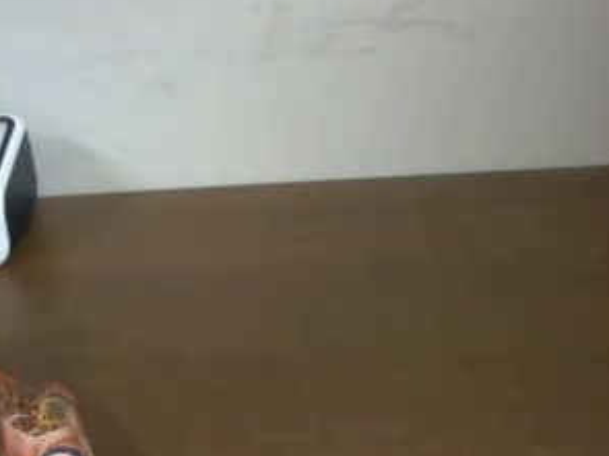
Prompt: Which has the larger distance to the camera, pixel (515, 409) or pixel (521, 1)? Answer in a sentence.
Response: Of pixel (515, 409) and pixel (521, 1), the camera is farther from pixel (521, 1).

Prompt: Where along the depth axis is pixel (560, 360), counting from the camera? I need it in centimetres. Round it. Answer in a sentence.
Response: The camera is separated from pixel (560, 360) by 39 centimeters.

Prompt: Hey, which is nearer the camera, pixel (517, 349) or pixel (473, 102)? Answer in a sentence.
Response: Of pixel (517, 349) and pixel (473, 102), nearest the camera position is pixel (517, 349).

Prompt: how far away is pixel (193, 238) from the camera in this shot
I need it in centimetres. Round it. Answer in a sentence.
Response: The range from the camera to pixel (193, 238) is 54 centimeters.

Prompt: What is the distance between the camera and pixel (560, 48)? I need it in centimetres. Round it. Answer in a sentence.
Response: From the lens, pixel (560, 48) is about 60 centimeters away.

